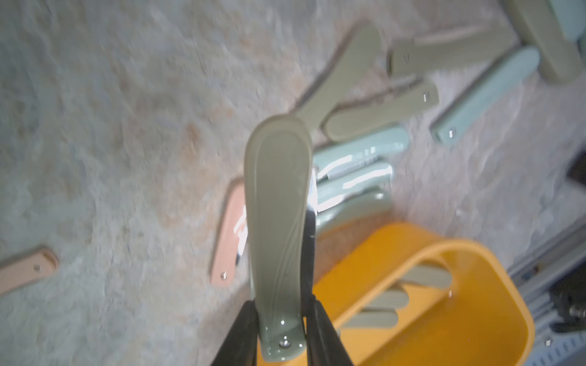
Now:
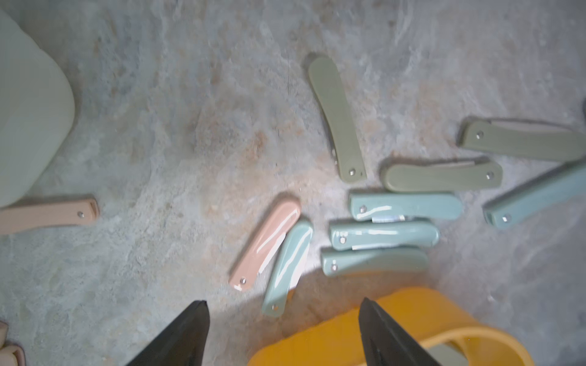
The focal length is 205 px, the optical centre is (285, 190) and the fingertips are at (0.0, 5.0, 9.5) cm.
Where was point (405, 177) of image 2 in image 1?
[346, 123]
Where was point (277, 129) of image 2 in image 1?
[206, 116]
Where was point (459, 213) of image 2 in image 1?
[407, 142]
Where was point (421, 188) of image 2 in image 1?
[364, 129]
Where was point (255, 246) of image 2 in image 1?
[223, 239]
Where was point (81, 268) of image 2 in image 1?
[62, 318]
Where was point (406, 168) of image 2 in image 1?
[346, 114]
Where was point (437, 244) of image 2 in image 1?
[396, 179]
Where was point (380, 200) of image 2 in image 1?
[330, 155]
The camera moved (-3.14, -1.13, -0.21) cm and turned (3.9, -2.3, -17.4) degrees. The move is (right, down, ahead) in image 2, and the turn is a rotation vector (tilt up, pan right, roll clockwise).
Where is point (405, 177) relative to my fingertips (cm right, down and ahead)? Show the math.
In image 1: (346, 123)
Lens distortion: small
Without the rotation = (346, 123) rotated by (-3.9, 2.3, 17.4) degrees = (369, 159)
Disparity in x = 369 − 405 = -36 px
Pixels from centre = 369 − 285 = 84 px
Depth = (focal length × move right − pixels from centre × move ahead) ÷ disparity = (205 × (-3.14) − 84 × (-0.21)) ÷ (-36) = (-643.7 − (-17.64)) ÷ (-36) = -626.06 ÷ (-36) = 17.4 cm
Right of the camera = (x − centre x) × depth ÷ focal length = (405 − 285) × 17.4 ÷ 205 = 10.2 cm
Down from the camera = (y − centre y) × depth ÷ focal length = (177 − 190) × 17.4 ÷ 205 = -1.1 cm
From the fingertips = (right, down, depth) − fingertips = (10.2, -1.1, 17.4) − (0.0, 5.0, 9.5) = (10.2, -6.1, 7.9) cm
Would the fingertips close on that exact spot? no
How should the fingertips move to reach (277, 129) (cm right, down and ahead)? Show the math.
In image 1: (206, 116)
Lens distortion: small
Without the rotation = (206, 116) rotated by (-3.9, 2.3, 17.4) degrees = (240, 114)
Disparity in x = 240 − 277 = -37 px
Pixels from centre = 240 − 285 = -45 px
Depth = (focal length × move right − pixels from centre × move ahead) ÷ disparity = (205 × (-3.14) − (-45) × (-0.21)) ÷ (-37) = (-643.7 − 9.45) ÷ (-37) = -653.15 ÷ (-37) = 17.7 cm
Right of the camera ≈ -0.7 cm
Down from the camera ≈ -5.0 cm
From the fingertips = (right, down, depth) − fingertips = (-0.7, -5.0, 17.7) − (0.0, 5.0, 9.5) = (-0.7, -10.0, 8.2) cm
Would the fingertips close on that exact spot? no
